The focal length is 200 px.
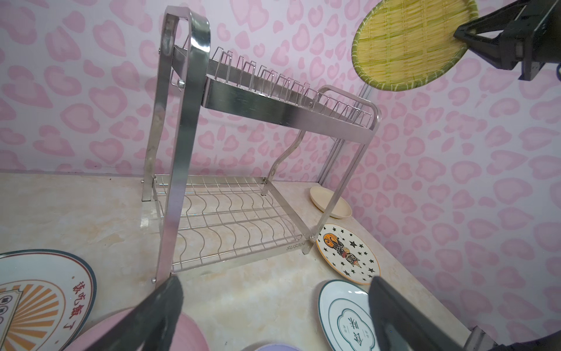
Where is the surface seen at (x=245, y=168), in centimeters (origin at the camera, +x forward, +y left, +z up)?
(81.2, 11.4, 2.9)

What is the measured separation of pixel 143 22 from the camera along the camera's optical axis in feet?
1.496

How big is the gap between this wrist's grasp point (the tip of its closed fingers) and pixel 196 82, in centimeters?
19.5

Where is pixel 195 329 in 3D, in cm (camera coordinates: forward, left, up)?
(31.4, 12.5, -23.0)

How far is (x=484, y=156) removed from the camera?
608mm

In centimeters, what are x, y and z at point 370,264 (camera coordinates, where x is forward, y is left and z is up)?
(61.6, -30.7, -26.2)

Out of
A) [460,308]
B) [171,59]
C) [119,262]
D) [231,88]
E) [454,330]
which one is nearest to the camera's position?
[231,88]

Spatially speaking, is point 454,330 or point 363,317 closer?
point 363,317

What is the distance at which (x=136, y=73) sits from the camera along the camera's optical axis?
1.623 ft

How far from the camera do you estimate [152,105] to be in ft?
1.791

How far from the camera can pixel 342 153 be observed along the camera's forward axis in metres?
1.009

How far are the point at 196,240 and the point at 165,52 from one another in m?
0.371

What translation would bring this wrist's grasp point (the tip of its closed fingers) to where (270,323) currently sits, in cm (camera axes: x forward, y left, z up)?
(29.1, 0.4, -22.1)

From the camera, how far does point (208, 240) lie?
0.488 metres

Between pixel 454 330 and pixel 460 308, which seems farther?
pixel 460 308

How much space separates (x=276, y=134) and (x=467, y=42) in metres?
0.583

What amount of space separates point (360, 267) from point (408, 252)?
0.306 metres

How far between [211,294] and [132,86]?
510 mm

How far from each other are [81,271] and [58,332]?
7.8 centimetres

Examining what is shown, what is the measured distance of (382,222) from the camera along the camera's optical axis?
83.7cm

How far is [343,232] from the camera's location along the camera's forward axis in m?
0.712

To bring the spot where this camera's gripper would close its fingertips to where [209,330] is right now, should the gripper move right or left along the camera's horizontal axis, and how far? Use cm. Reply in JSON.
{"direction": "left", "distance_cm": 10.9}

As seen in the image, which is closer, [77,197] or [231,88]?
[231,88]

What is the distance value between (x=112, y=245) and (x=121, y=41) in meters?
0.427

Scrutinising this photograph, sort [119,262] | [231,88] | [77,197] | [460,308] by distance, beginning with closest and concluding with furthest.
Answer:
[231,88] → [119,262] → [77,197] → [460,308]

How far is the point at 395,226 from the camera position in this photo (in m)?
0.797

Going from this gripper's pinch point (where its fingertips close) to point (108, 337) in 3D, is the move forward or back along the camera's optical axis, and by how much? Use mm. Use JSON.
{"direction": "back", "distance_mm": 33}
